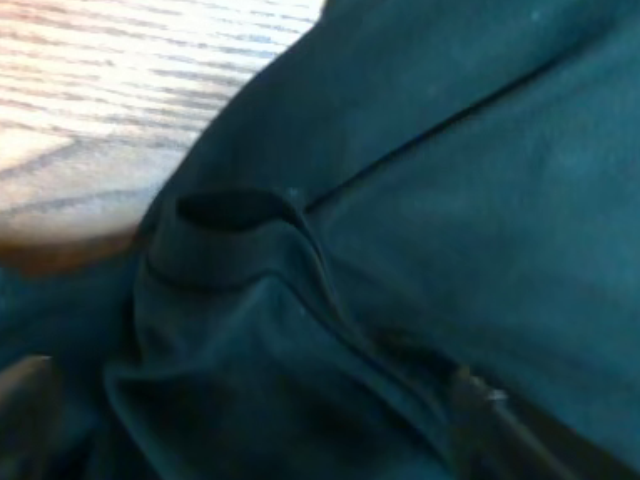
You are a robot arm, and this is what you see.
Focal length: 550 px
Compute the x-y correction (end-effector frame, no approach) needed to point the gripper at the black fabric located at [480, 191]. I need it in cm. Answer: I'd say 6.9 centimeters to the right and 0.0 centimeters up.
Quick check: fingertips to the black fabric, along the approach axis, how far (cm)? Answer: Roughly 7.9 centimeters.
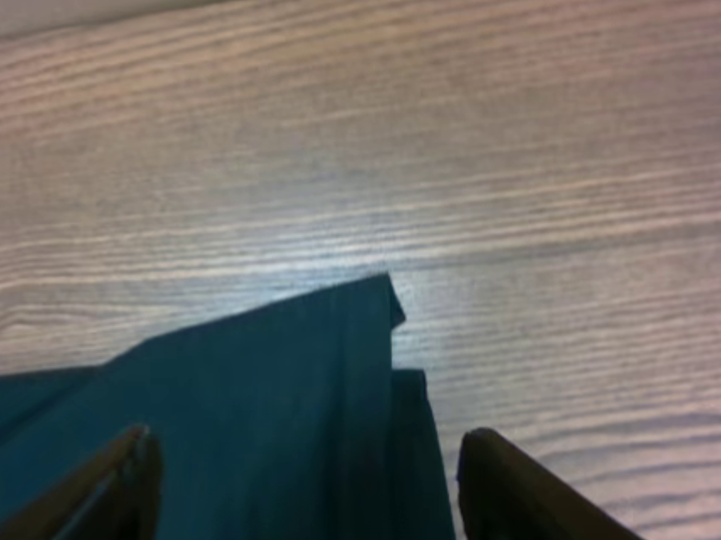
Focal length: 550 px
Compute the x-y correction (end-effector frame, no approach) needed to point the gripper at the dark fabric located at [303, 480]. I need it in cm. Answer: I'd say 0.3 centimeters to the left and 12.1 centimeters down.
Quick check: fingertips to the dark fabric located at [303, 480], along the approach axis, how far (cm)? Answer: Roughly 10.8 centimeters.
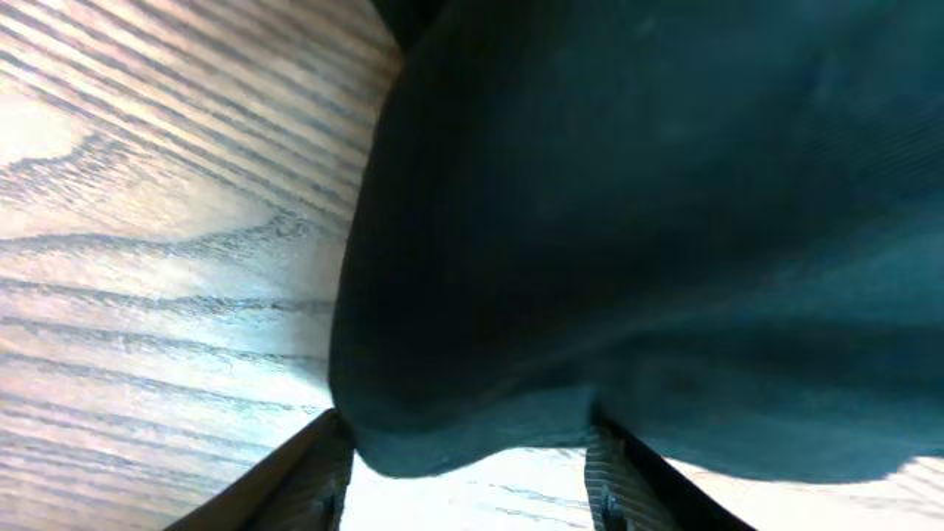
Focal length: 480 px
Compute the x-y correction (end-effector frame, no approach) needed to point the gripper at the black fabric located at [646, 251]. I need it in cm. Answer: I'd say 3.0 centimeters to the right and 3.9 centimeters up.
